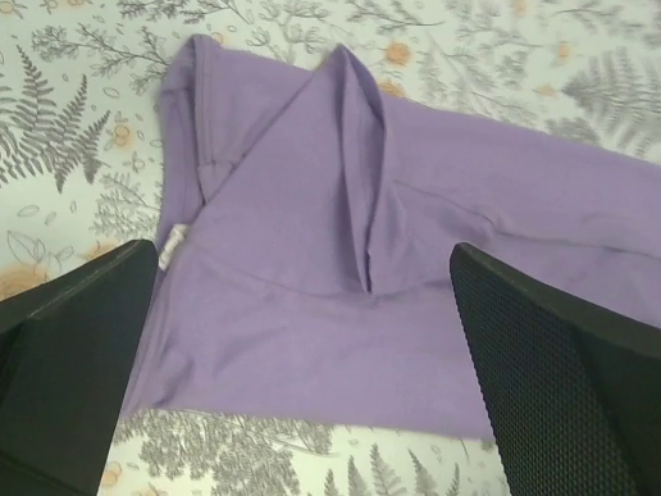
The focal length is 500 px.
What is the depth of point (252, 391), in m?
0.342
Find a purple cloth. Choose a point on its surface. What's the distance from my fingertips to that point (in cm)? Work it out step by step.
Where the fingertips would meet: at (299, 254), depth: about 14.9 cm
Purple cloth: at (327, 194), depth: about 36.8 cm
Forward = object depth - fingertip depth = 36.8 - 14.9 = 21.9 cm
Right of the fingertips: about 1.8 cm
Down from the fingertips: about -1.7 cm
Total distance = sqrt(forward^2 + right^2 + down^2) = sqrt(21.9^2 + 1.8^2 + (-1.7)^2) = 22.0 cm
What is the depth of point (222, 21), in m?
0.359
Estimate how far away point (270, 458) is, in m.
0.341
